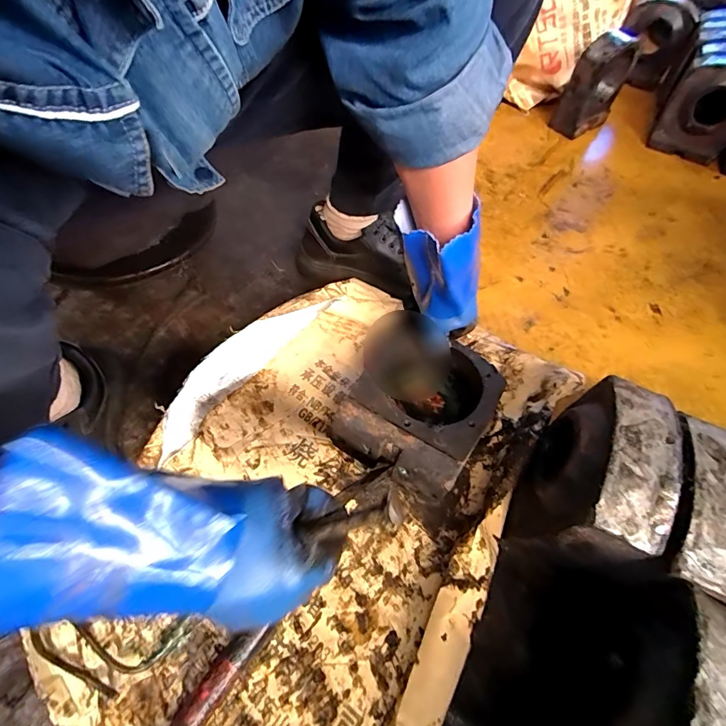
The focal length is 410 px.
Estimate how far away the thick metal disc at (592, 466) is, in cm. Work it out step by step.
Endpoints: (517, 482), (682, 481)
Real span ~ 16.8 cm
Span in pixels = sqrt((682 - 517)**2 + (482 - 481)**2) = 165 px
Distance = focal length * real span / span in pixels = 410 * 16.8 / 165 = 41.7 cm
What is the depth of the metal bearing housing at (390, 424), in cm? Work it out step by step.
Endpoints: (471, 349), (395, 471)
Real span ~ 17.6 cm
Span in pixels = sqrt((471 - 395)**2 + (471 - 349)**2) = 144 px
Distance = focal length * real span / span in pixels = 410 * 17.6 / 144 = 50.1 cm
